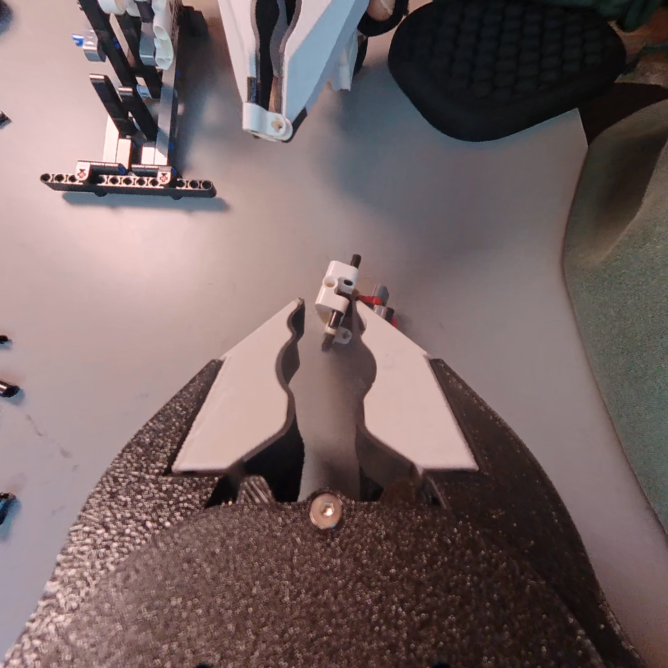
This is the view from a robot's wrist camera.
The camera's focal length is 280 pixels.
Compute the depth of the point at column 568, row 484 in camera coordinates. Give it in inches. Approximately 6.2 inches.
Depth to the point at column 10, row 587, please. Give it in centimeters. Approximately 13.1 centimeters.
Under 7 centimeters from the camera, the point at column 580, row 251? Nope.
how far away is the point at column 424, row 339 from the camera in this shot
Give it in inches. Approximately 6.8 inches.
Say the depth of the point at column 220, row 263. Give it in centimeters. Approximately 17.8 centimeters.
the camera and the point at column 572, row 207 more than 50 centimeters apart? Nope.
